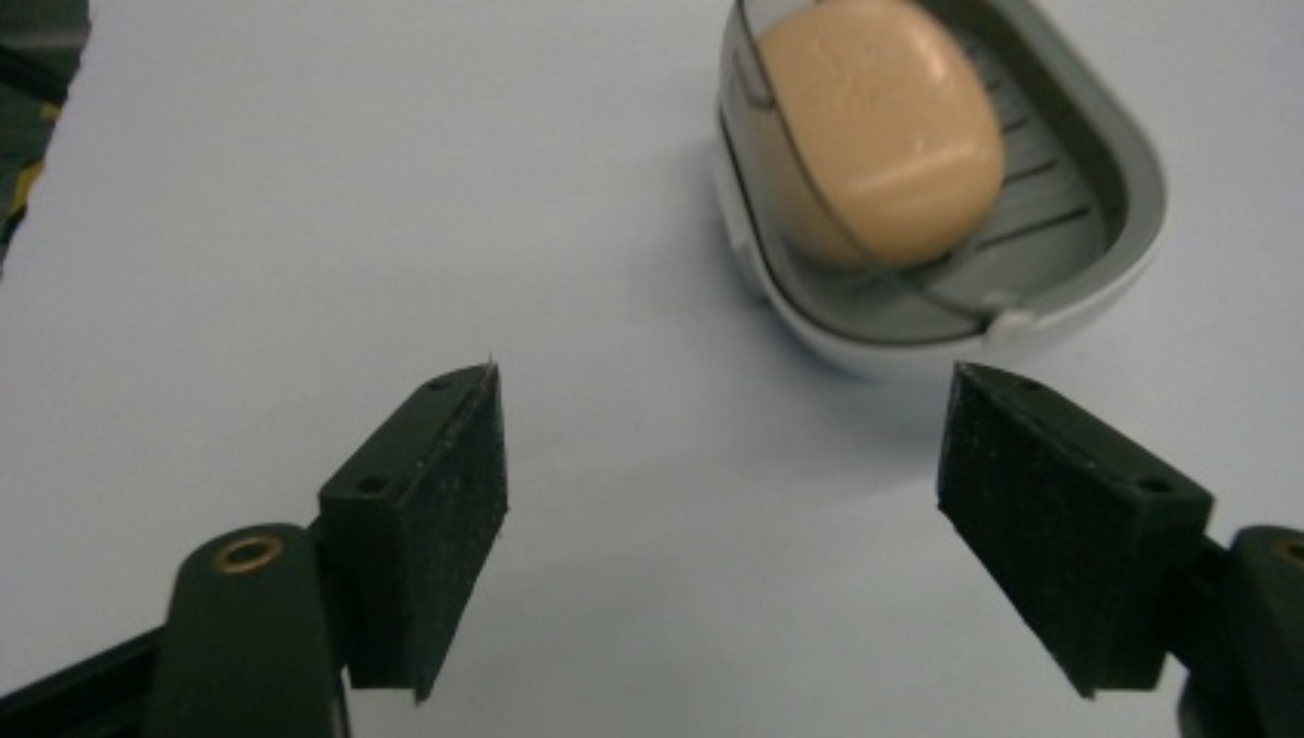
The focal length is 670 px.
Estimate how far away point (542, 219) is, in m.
0.20
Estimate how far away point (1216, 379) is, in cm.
19.4
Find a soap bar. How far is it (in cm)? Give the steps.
Location: (874, 84)
Opposite edges: (789, 140), (995, 123)
Apparent size = √((995 - 789)² + (140 - 123)²) = 207 px
Physical size ≈ 5.1 cm
Distance = focal length × physical size / apparent size = 670 × 5.1 / 207 = 16.5 cm
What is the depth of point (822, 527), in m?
0.16
